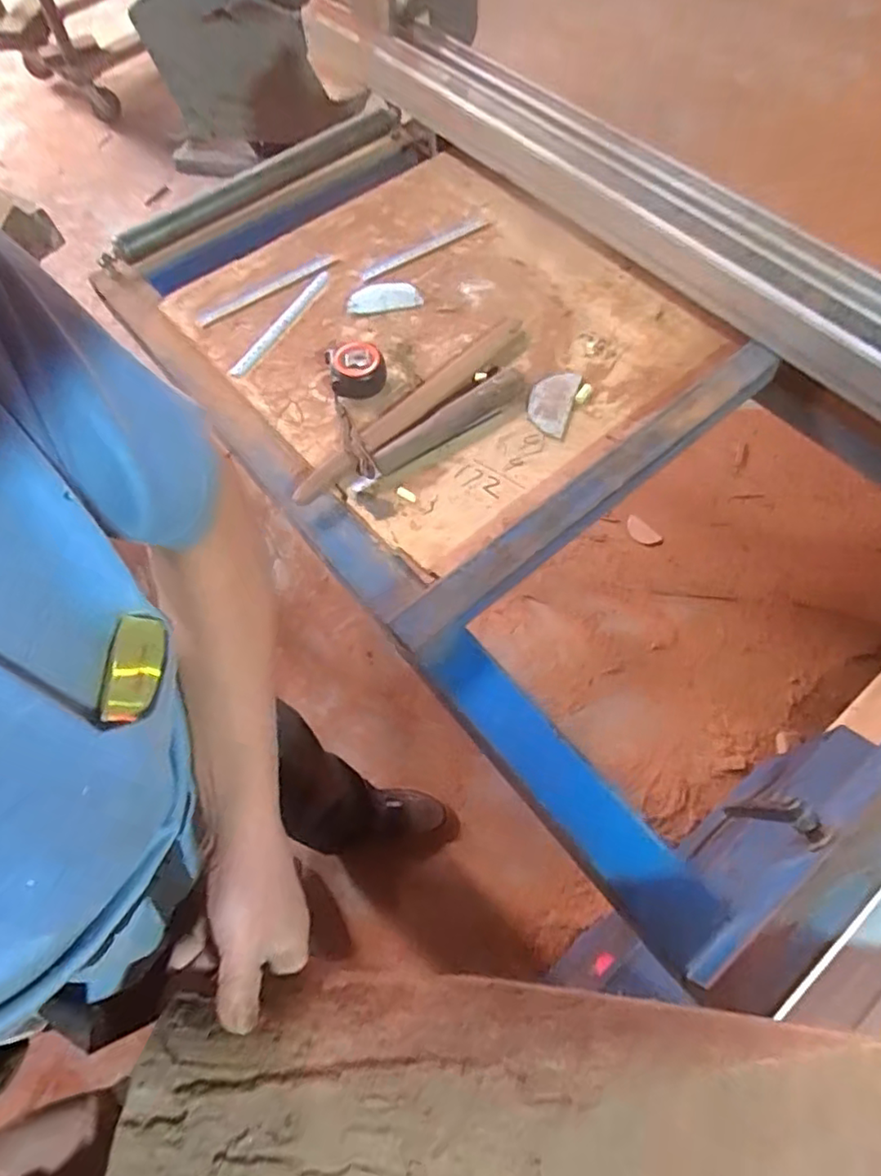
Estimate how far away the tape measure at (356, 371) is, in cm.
69.6
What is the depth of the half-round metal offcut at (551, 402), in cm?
68.1
